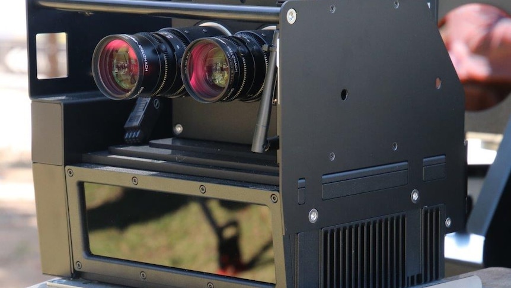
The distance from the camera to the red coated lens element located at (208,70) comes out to 1038mm.
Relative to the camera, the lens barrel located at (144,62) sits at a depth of 1038mm.
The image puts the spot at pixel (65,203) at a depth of 1121mm.
